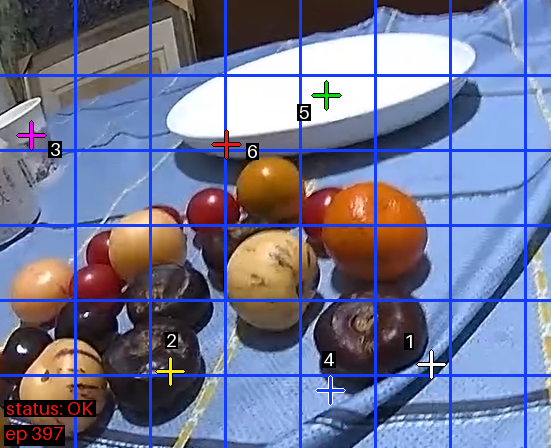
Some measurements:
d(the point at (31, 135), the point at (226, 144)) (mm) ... 248
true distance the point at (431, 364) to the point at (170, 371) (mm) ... 99
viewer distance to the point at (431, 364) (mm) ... 177
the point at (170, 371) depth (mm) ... 198
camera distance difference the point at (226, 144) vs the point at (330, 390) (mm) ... 168
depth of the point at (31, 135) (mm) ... 485
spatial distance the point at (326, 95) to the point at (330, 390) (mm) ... 332
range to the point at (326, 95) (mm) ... 468
